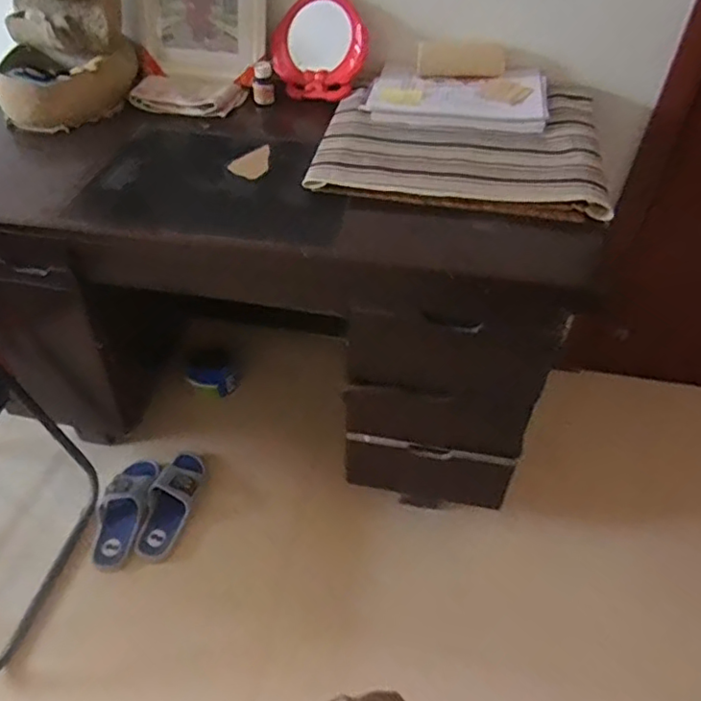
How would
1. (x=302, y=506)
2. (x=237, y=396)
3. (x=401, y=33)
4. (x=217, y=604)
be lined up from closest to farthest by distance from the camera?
(x=401, y=33) → (x=217, y=604) → (x=302, y=506) → (x=237, y=396)

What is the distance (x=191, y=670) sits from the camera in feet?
4.005

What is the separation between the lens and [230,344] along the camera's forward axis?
161.1 cm

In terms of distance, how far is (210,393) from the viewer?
156.1 cm

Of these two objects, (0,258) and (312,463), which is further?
(312,463)

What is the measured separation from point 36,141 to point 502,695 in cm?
139.0

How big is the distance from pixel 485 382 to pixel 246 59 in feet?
2.471

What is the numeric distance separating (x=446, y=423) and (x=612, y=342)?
28.49 inches

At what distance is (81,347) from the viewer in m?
1.200

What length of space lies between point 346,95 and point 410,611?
1.065 m

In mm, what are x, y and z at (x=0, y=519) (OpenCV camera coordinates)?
(-856, 414, 1452)

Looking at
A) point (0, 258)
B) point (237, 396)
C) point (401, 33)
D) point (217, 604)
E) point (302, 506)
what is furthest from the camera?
point (237, 396)

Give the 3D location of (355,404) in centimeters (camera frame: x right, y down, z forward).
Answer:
(0.8, 9.7, 112.1)

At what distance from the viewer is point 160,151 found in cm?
102.8

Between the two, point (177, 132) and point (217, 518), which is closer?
point (177, 132)

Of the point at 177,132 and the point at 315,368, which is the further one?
the point at 315,368

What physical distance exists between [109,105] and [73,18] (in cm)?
15.9

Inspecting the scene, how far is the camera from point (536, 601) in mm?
1323

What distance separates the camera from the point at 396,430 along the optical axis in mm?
1153

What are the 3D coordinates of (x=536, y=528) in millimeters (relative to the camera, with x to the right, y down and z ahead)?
(387, 372, 1356)

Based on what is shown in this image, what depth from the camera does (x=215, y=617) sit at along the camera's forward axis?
1.277 metres

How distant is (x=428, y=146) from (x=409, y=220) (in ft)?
0.526

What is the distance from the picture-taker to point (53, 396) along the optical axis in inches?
52.89
